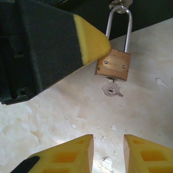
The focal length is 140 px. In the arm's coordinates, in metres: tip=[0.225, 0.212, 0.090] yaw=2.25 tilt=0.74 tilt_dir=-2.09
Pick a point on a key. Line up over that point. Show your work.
Key: pixel (111, 89)
Going straight down, the gripper lands at: (129, 132)
Offset right in the image ≈ -0.006 m
Offset up in the image ≈ 0.042 m
Image right, in the arm's axes = (cos(yaw), sin(yaw)) = (cos(2.25), sin(2.25)) = (-0.628, 0.778)
Image up, in the arm's axes = (-sin(yaw), cos(yaw)) = (-0.778, -0.628)
Move = offset right · image right + offset up · image up = -0.006 · (-0.628, 0.778) + 0.042 · (-0.778, -0.628) = (-0.029, -0.031) m
Target = tip + move = (0.225, 0.212) + (-0.029, -0.031) = (0.196, 0.181) m
Distance to move = √((-0.029)² + (-0.031)²) = 0.042 m
Lined up already (within 0.02 m)? 0.042 ≥ 0.02, so no
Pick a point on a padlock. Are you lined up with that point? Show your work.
Padlock: pixel (113, 64)
Going straight down, the gripper lands at: (129, 132)
Offset right in the image ≈ -0.002 m
Offset up in the image ≈ 0.062 m
Image right, in the arm's axes = (cos(yaw), sin(yaw)) = (cos(2.25), sin(2.25)) = (-0.628, 0.778)
Image up, in the arm's axes = (-sin(yaw), cos(yaw)) = (-0.778, -0.628)
Move = offset right · image right + offset up · image up = -0.002 · (-0.628, 0.778) + 0.062 · (-0.778, -0.628) = (-0.047, -0.040) m
Target = tip + move = (0.225, 0.212) + (-0.047, -0.040) = (0.178, 0.172) m
Distance to move = √((-0.047)² + (-0.040)²) = 0.062 m
Lined up (within 0.02 m)? 0.062 ≥ 0.02, so no
